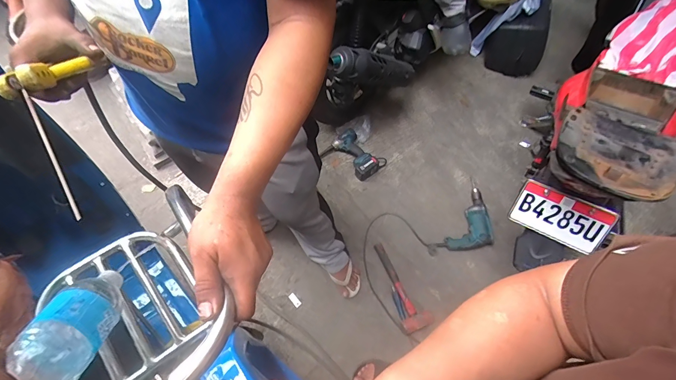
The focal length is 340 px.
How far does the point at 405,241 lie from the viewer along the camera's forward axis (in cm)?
144.2

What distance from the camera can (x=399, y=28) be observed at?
1.452m

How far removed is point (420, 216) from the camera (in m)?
1.509

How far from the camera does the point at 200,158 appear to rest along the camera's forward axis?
2.615ft

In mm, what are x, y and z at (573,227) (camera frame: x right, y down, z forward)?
(666, 106, 966)

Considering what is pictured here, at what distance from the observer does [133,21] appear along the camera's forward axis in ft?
1.448

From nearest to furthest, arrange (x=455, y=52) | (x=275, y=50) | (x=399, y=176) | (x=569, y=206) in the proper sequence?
(x=275, y=50), (x=569, y=206), (x=455, y=52), (x=399, y=176)

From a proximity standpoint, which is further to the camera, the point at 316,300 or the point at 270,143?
the point at 316,300

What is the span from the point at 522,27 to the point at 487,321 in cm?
168.7

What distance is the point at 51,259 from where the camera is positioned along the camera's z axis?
1.039 metres

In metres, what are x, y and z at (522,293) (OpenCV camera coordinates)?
(0.172, 0.096, 0.317)

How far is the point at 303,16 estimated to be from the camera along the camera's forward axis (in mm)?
408

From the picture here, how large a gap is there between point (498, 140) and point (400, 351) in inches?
42.85

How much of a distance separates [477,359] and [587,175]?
54.1 cm

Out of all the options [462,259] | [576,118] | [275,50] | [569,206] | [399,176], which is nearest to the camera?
[275,50]

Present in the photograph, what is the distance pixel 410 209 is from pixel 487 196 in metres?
0.406

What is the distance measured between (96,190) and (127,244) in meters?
0.327

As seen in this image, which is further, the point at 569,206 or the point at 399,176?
the point at 399,176

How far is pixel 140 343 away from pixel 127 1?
0.515 m

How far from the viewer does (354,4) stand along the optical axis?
4.255ft

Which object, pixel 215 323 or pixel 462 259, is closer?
pixel 215 323

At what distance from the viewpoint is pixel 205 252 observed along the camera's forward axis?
347 mm

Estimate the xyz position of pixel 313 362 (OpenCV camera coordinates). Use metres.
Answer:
(-0.089, 0.624, 1.234)
